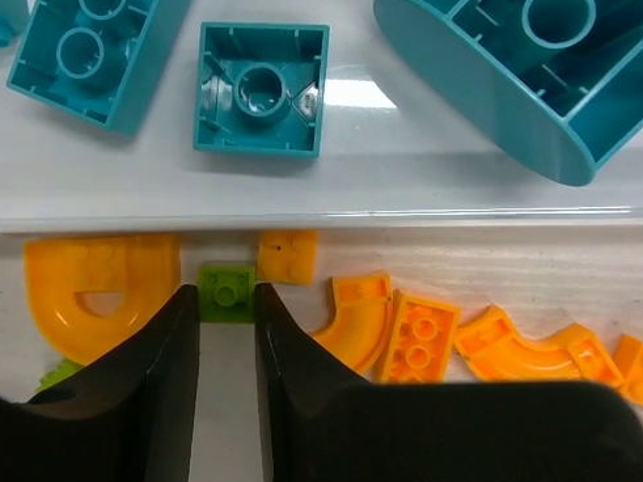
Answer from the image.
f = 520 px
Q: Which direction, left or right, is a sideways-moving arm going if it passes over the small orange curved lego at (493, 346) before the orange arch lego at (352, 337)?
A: Left
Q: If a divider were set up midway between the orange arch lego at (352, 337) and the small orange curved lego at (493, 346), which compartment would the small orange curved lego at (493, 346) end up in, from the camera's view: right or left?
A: Right
